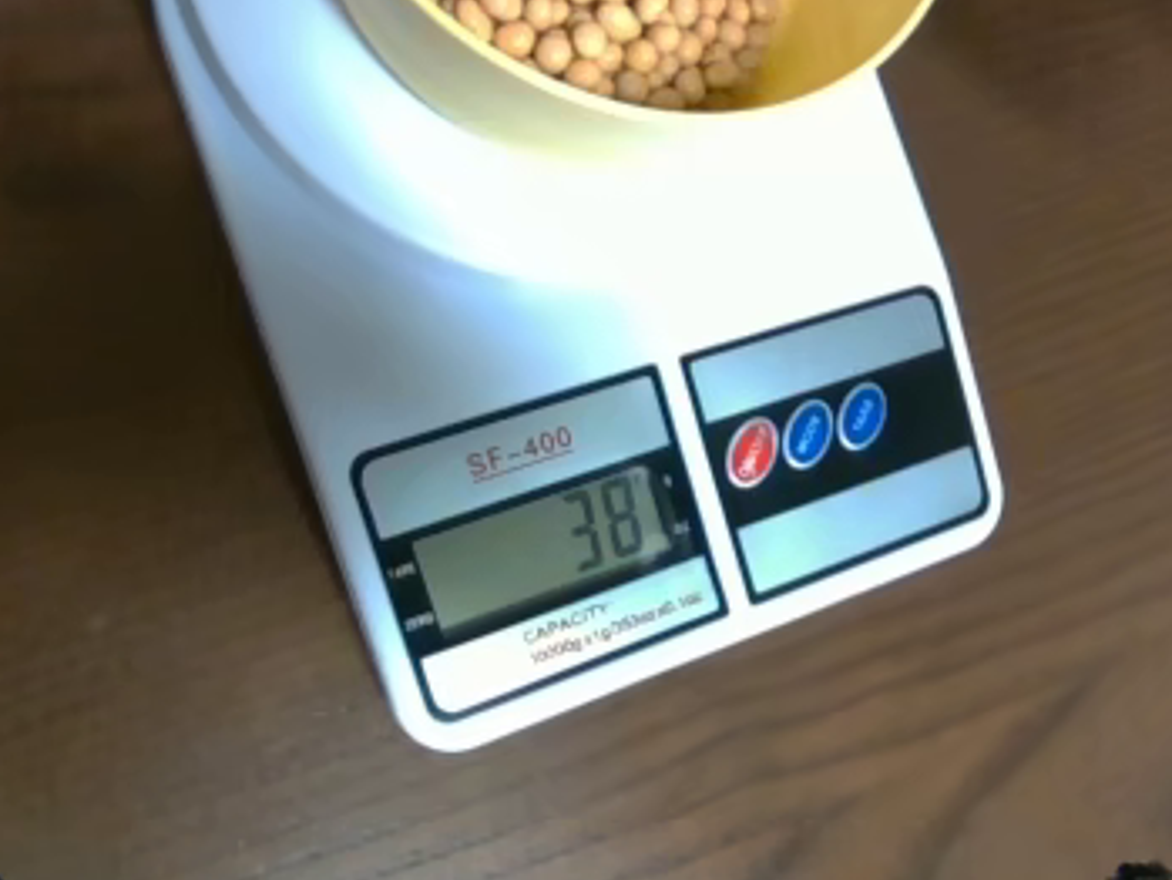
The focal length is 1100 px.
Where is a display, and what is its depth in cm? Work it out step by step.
Position in the image: (579, 535)
Opposite edges: (428, 586), (661, 509)
Size in pixels = √((661 − 428)² + (586 − 509)²) = 245 px
True size ≈ 5.1 cm
Depth = focal length × true size / size in pixels = 1100 × 5.1 / 245 = 22.9 cm
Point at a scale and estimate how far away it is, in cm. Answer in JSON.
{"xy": [622, 364], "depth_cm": 22.6}
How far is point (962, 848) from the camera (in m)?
0.26
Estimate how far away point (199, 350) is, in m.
0.22
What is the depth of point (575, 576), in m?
0.22
